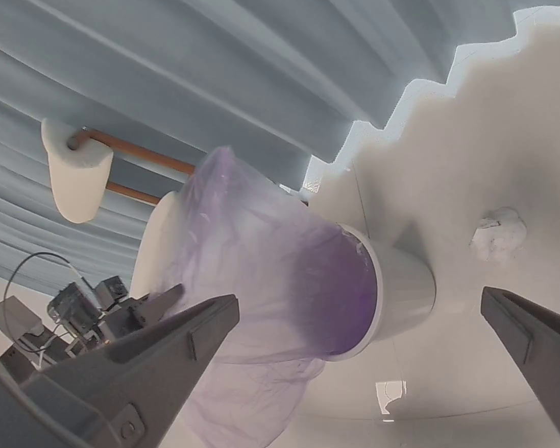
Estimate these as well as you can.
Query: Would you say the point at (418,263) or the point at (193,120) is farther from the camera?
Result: The point at (193,120)
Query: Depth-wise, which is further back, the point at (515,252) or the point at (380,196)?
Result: The point at (380,196)
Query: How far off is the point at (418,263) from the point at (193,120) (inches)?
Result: 25.6 inches
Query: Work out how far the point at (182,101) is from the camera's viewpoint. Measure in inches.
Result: 25.5 inches
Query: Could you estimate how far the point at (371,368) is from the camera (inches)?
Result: 22.7 inches
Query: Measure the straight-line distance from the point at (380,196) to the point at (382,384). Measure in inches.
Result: 18.1 inches
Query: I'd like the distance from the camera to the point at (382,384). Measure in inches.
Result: 21.4 inches
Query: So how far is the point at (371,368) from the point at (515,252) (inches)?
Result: 16.4 inches
